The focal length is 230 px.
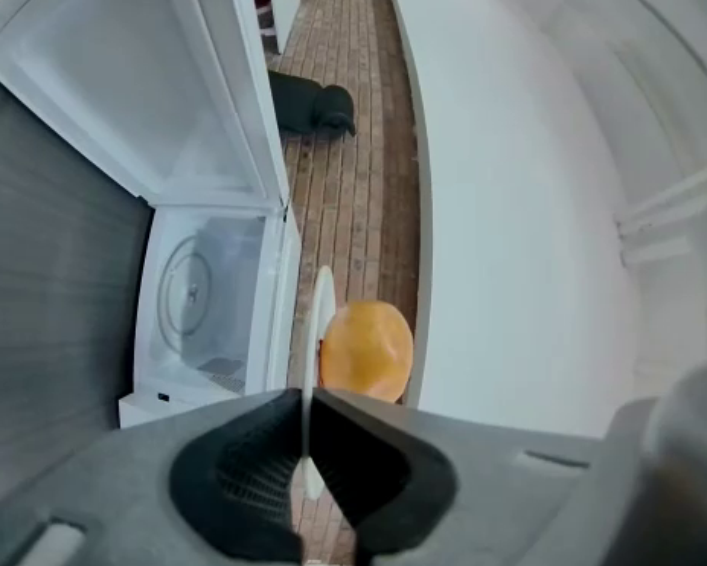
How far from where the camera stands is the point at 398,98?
97.8cm

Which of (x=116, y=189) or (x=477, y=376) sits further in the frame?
(x=477, y=376)

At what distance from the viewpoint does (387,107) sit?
0.959 metres

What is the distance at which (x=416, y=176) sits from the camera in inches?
36.67

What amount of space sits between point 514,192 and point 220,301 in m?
1.125

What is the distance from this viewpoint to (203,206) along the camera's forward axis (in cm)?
30.2

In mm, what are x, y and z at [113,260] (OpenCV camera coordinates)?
(-354, -34, 228)

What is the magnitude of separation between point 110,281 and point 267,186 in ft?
0.927

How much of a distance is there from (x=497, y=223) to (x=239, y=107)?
3.041 feet

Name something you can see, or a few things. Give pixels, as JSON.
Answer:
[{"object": "food", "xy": [366, 348]}, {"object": "plate", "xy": [320, 302]}]

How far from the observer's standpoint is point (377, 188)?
2.947ft

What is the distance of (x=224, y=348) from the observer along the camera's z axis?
0.466 metres

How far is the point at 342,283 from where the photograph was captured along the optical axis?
0.836 meters

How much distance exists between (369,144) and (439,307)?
2.382 ft

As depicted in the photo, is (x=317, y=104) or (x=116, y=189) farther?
(x=317, y=104)

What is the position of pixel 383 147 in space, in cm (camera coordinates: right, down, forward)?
(14.6, -58.7, 92.6)

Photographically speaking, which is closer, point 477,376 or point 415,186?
point 477,376

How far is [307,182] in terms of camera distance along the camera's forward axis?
85.1cm
